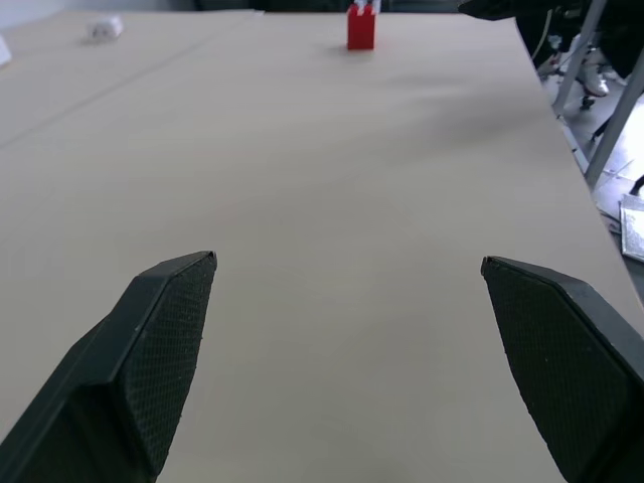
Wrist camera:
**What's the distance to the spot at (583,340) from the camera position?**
6.5 centimeters

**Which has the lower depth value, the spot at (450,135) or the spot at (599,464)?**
The spot at (599,464)

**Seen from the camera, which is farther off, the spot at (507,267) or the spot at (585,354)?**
The spot at (507,267)

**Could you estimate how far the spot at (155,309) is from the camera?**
6.7 centimeters

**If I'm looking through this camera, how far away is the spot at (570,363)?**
6.7 centimeters

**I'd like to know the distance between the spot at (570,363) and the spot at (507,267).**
2.9 centimeters

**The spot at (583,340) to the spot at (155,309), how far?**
7.2 centimeters

